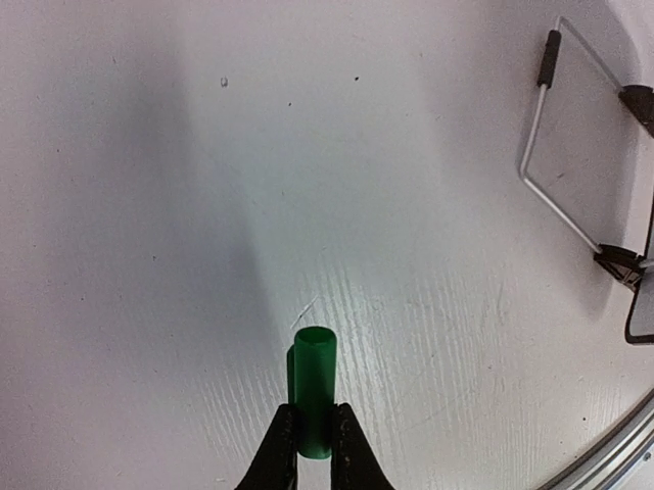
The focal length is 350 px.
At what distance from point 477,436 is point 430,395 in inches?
2.20

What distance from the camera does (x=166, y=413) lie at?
15.1 centimetres

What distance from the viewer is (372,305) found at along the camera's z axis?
0.555 feet

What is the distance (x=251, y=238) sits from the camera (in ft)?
0.52

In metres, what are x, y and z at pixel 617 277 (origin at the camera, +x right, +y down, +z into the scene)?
(0.230, 0.030, 0.198)

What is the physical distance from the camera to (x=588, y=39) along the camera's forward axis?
20.6 cm

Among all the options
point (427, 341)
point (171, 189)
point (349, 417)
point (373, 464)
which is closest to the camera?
point (373, 464)

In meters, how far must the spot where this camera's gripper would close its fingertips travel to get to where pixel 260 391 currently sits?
0.08

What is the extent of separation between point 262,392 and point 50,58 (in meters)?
0.22

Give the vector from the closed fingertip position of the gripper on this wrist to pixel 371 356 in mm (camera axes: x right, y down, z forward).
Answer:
(27, 8, 76)

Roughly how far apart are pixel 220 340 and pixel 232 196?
68 mm

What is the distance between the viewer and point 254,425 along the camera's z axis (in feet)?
0.52

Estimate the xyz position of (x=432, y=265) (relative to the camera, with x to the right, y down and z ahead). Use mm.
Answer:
(60, 14, 175)

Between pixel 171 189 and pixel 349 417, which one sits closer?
pixel 349 417

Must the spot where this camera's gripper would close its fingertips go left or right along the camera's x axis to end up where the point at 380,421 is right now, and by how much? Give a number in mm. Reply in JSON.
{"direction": "right", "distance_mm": 34}

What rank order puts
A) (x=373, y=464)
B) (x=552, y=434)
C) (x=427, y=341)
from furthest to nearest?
(x=552, y=434)
(x=427, y=341)
(x=373, y=464)

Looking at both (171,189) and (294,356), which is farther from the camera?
(171,189)

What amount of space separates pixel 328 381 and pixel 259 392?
3.57 inches

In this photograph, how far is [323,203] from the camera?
0.16 meters

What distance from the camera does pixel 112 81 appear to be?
14.5 centimetres

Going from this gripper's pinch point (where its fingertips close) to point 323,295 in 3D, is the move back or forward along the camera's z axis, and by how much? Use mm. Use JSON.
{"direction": "forward", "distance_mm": 71}

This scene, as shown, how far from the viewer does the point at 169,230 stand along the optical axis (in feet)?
0.50

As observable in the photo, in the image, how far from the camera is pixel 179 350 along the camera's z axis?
0.15 metres

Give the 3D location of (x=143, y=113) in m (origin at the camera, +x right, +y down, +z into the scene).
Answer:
(-0.086, -0.061, 0.149)

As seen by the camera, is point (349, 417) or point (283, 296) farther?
point (283, 296)

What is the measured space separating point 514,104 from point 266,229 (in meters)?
0.17

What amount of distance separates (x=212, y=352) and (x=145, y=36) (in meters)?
0.17
